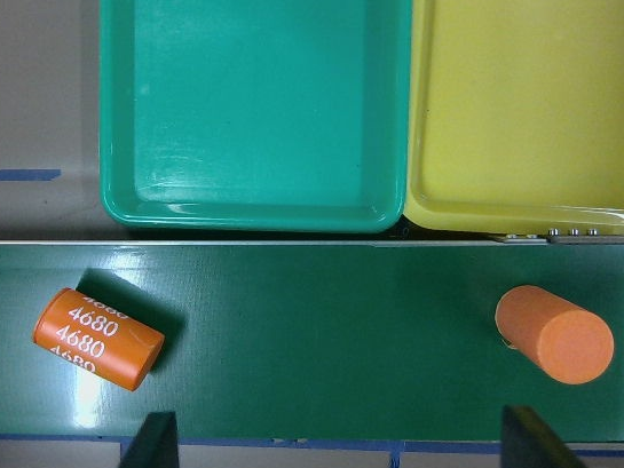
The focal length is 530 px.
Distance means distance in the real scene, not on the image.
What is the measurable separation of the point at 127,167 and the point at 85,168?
4.2 centimetres

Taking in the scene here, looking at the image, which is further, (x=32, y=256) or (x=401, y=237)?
(x=401, y=237)

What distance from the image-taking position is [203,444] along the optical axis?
47.3 centimetres

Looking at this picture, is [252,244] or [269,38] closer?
[252,244]

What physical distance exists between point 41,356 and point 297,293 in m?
0.204

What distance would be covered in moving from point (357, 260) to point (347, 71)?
0.537 feet

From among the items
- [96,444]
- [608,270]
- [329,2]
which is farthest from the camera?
[96,444]

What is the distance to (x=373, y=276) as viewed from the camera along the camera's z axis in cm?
39.5

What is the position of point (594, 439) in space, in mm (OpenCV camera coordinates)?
(209, 153, 401)

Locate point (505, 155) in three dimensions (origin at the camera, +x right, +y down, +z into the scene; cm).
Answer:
(16.3, -6.7, 45.3)

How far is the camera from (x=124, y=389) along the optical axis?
408 millimetres

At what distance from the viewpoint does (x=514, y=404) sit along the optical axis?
15.76 inches

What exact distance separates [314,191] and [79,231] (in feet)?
0.689

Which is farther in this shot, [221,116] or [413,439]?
[221,116]

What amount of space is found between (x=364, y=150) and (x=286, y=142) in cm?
6.6

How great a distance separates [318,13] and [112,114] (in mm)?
191

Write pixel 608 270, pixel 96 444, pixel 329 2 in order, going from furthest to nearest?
pixel 96 444, pixel 329 2, pixel 608 270

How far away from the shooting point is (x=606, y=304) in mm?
396

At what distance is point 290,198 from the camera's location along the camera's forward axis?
45.5 cm

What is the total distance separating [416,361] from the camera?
0.399 metres

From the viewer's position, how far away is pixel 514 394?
0.400 meters

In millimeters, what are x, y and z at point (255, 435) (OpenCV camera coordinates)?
(-43, 153, 406)

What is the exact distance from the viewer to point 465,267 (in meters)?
0.394
